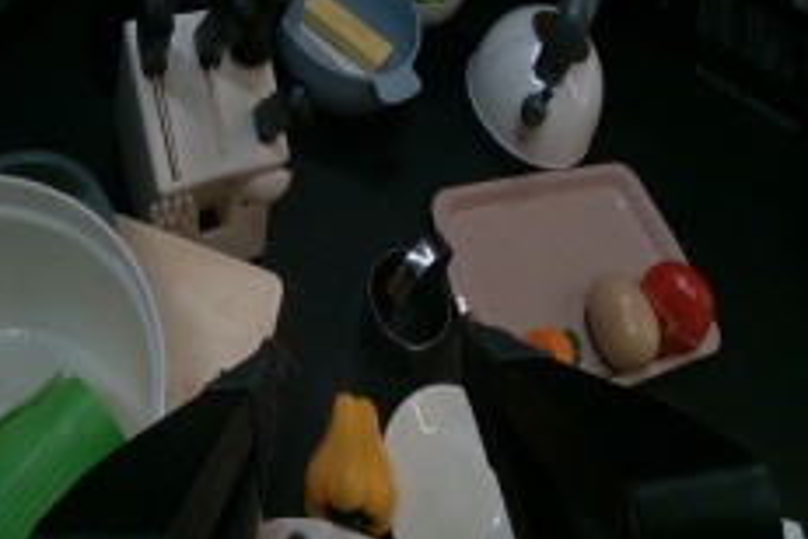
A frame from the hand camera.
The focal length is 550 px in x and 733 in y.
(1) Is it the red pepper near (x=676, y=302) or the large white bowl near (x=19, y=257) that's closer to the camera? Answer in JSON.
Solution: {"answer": "large white bowl"}
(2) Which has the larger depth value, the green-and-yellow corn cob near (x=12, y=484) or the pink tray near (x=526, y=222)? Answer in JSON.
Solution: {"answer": "pink tray"}
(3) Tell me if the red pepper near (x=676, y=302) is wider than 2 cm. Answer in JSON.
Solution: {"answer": true}
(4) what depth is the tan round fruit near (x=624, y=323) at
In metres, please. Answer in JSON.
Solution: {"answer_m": 0.374}
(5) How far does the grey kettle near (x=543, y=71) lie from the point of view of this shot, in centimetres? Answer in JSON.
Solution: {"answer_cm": 43.9}
